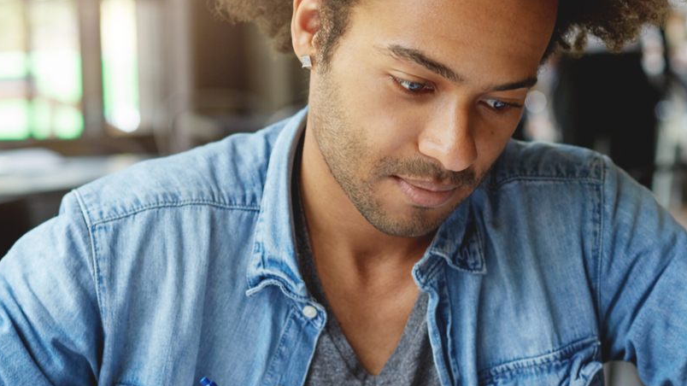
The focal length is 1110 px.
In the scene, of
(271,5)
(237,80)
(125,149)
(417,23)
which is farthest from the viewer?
(237,80)

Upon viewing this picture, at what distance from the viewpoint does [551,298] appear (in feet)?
4.12

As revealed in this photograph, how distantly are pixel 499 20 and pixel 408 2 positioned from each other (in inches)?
3.6

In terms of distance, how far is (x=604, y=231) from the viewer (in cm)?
129

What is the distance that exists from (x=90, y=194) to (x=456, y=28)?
1.37ft

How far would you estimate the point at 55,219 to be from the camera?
3.85 feet

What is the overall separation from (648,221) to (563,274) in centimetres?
13

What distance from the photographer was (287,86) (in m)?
6.74

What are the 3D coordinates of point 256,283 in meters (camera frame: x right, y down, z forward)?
(-0.09, 0.10, 1.20)

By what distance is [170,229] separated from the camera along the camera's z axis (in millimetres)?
1185

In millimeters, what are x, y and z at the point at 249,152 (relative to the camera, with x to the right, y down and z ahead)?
(-109, -47, 1310)

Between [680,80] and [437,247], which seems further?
[680,80]

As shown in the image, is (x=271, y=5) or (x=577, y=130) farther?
(x=577, y=130)

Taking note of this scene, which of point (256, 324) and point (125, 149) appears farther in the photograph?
point (125, 149)

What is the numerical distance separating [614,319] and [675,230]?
0.13m

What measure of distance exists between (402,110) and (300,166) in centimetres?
25

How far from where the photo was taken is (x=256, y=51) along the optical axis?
6.83m

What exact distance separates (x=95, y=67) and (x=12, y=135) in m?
0.61

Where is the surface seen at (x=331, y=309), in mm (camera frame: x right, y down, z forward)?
(-13, 129, 1227)

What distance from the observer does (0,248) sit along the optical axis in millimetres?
2057

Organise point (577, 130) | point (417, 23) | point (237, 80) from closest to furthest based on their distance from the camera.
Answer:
point (417, 23) < point (577, 130) < point (237, 80)

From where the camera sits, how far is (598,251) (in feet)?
4.21

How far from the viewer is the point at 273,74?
22.1ft
